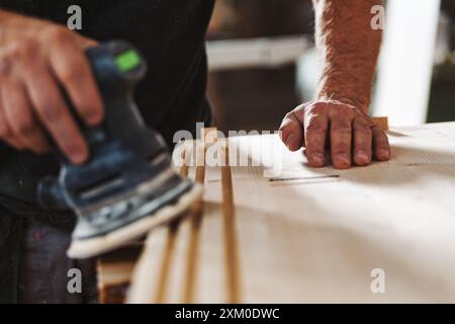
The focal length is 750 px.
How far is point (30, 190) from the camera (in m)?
0.975
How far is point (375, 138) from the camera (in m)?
0.938
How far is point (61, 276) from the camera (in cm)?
102.7
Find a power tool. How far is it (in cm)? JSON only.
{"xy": [118, 166], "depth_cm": 68.8}
